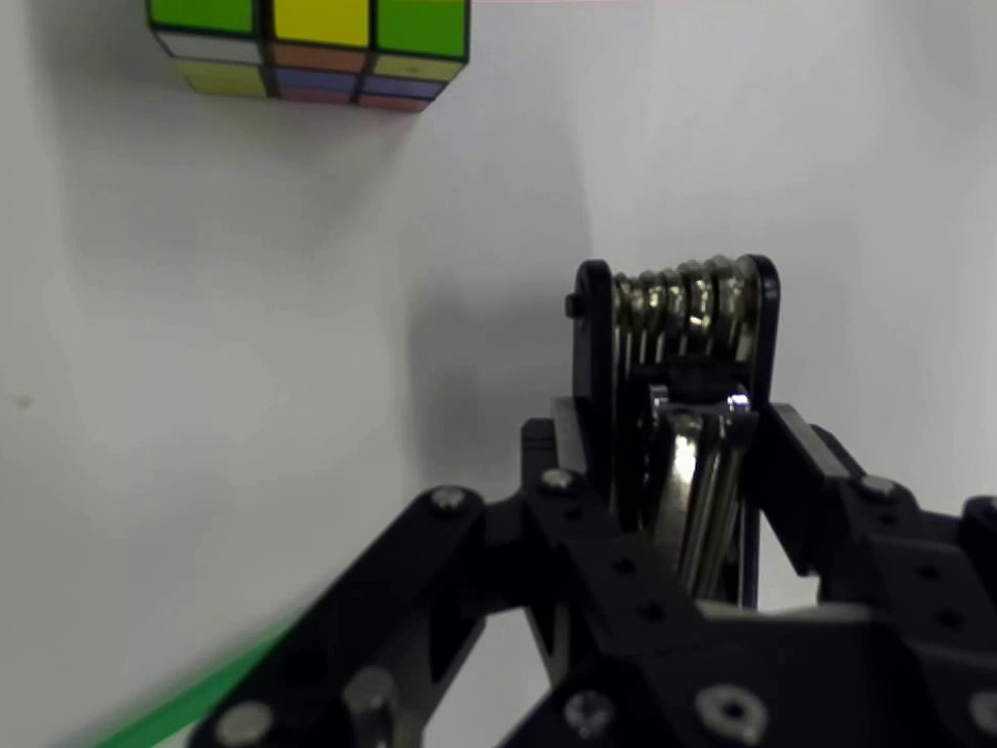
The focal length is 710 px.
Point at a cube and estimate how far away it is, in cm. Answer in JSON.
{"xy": [368, 53], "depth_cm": 12.6}
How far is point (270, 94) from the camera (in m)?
0.163
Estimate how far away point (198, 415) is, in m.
0.177
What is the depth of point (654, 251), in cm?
20.3
